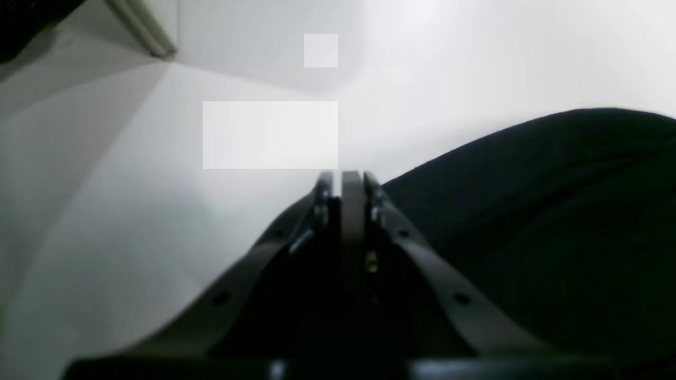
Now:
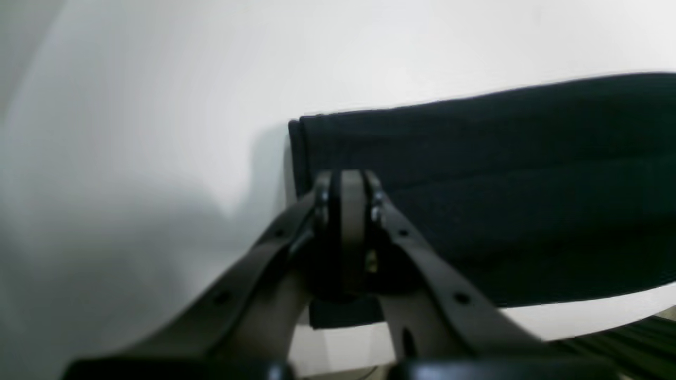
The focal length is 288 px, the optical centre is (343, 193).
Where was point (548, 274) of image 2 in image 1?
out of view
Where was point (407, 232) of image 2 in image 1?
on the gripper
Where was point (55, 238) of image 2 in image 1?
out of view
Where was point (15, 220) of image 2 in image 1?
out of view
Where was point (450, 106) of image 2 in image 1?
hidden
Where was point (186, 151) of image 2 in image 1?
hidden
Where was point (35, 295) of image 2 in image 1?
out of view
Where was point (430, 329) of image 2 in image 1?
on the gripper
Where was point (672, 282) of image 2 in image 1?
out of view
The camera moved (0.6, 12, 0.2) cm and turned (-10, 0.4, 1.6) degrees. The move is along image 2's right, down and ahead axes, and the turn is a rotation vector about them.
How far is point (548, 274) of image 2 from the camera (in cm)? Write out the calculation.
Match in image 1: out of view, so can't triangulate
Depth by eye ~ 18.9 cm
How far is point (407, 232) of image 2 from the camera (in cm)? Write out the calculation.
Match in image 1: it moves with the camera, so can't triangulate
Depth by eye ~ 8.8 cm
